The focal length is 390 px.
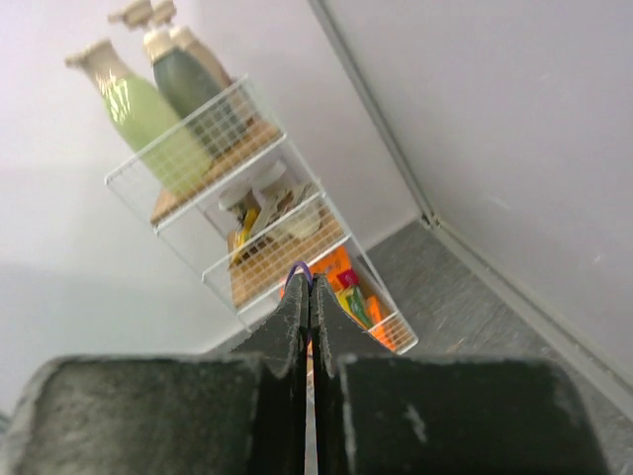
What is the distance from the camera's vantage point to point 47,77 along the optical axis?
2.343ft

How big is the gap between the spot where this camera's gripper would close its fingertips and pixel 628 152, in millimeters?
267

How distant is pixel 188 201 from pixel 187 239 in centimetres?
43.8

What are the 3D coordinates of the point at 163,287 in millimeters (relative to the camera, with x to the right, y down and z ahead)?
(-360, 117, 919)

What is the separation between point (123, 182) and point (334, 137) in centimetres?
46.0

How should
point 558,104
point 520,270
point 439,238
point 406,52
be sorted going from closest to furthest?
point 558,104 < point 406,52 < point 520,270 < point 439,238

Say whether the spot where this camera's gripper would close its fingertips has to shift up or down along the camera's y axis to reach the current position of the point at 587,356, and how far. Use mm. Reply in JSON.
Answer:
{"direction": "down", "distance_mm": 129}

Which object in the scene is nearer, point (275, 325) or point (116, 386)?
point (116, 386)

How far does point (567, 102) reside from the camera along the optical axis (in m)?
0.30

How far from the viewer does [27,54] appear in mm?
696

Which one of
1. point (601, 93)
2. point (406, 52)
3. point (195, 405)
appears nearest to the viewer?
point (195, 405)

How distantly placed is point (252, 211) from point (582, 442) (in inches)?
26.47

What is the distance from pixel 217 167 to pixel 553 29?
14.35 inches

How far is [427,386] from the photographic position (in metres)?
0.03

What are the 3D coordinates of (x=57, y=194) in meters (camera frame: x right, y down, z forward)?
(-0.536, -0.091, 0.799)

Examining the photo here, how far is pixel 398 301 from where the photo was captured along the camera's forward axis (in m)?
0.74

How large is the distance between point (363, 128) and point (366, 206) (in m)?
0.18

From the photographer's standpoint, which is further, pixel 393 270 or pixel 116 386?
pixel 393 270

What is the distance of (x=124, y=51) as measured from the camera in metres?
0.72

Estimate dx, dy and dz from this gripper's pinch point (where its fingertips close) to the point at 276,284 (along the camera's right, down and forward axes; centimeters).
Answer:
(-5.0, 4.5, 37.7)

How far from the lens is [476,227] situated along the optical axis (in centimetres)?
65.5

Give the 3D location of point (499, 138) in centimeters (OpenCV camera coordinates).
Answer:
(20.4, -11.0, 42.3)

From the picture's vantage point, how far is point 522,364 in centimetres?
3.4

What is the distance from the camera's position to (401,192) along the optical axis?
3.016 feet

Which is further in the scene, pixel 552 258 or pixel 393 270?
pixel 393 270

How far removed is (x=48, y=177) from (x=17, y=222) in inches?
4.94

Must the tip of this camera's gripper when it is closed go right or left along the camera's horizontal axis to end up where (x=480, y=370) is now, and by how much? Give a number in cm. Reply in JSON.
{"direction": "right", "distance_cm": 1.7}
